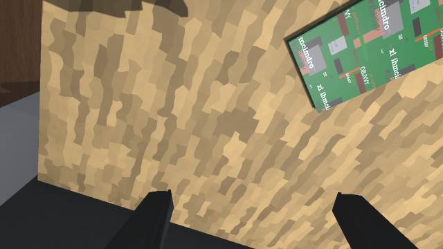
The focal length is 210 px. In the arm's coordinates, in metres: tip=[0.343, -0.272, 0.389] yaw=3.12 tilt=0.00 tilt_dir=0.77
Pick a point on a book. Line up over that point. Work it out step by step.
Book: pixel (366, 47)
Spot straight below the gripper: (236, 58)
Offset right in the picture ≈ 0.206 m
Offset up in the picture ≈ 0.018 m
Picture right, in the arm's axes = (cos(yaw), sin(yaw)) = (cos(3.12), sin(3.12)) = (-1.000, 0.022)
Picture up, in the arm's axes = (-sin(yaw), cos(yaw)) = (-0.022, -1.000)
Move = offset right × picture right + offset up × picture up = 0.206 × (-1.000, 0.022) + 0.018 × (-0.022, -1.000) = (-0.206, -0.013) m
Goal = tip + move = (0.343, -0.272) + (-0.206, -0.013) = (0.137, -0.285) m
Length of the move = √((-0.206)² + (-0.013)²) = 0.206 m
Lined up to begin with (within 0.02 m)? 0.206 ≥ 0.02, so no
